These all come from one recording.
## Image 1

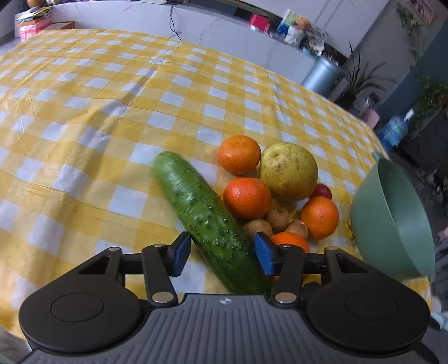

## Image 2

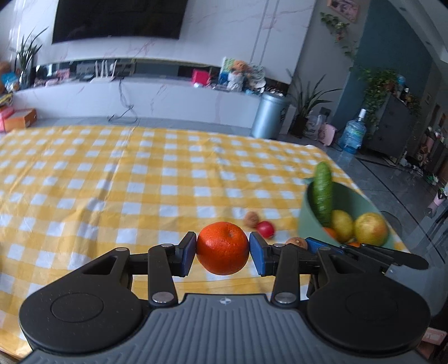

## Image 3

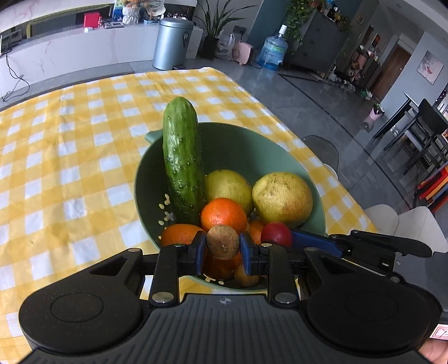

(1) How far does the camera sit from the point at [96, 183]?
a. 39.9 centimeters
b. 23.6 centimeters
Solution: b
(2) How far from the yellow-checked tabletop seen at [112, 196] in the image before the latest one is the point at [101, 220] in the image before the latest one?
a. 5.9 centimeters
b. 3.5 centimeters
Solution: a
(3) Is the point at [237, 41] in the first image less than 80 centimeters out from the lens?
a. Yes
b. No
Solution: b
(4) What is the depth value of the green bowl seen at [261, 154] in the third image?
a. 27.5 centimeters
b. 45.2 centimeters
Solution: a
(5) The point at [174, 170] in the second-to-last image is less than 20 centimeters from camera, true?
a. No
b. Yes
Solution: a
